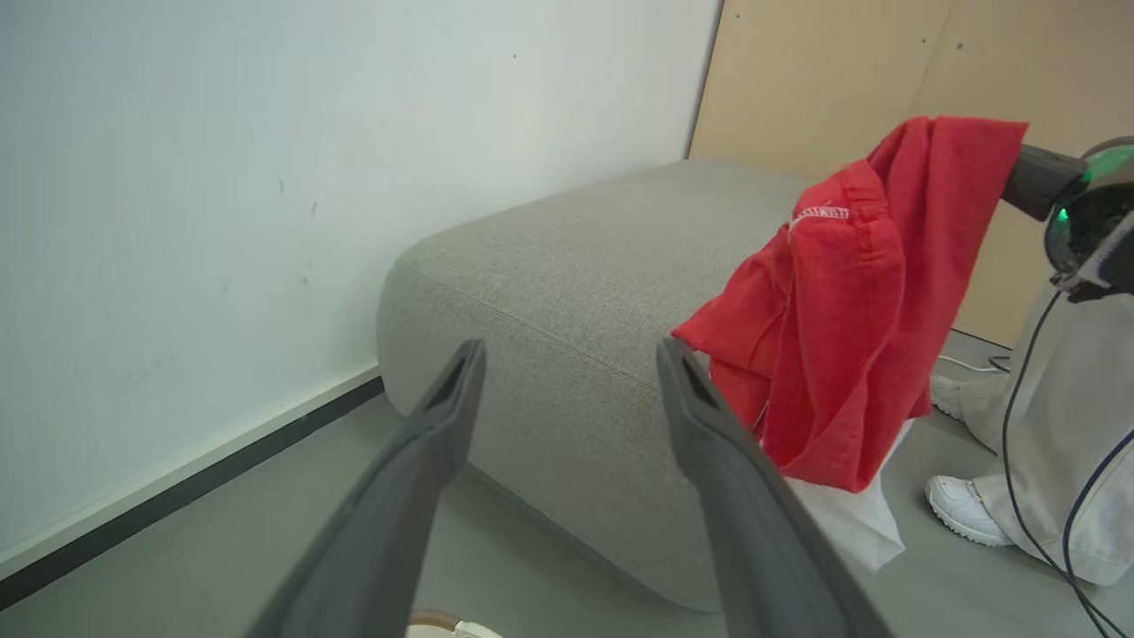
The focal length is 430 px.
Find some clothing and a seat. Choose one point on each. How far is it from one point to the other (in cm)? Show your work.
Clothing: at (850, 300), depth ≈ 20.5 cm
Seat: at (549, 265), depth ≈ 49.0 cm
Difference across the image ≈ 17.0 cm
Depth difference = 49.0 - 20.5 = 28.5 cm
Straight-line distance = √(difference across the image² + depth difference²) = √(17.0² + 28.5²) = 33.2 cm
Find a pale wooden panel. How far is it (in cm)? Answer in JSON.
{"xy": [842, 70], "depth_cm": 99.2}
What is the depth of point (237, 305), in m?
0.51
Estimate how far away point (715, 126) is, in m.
1.20
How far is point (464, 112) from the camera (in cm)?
67.2
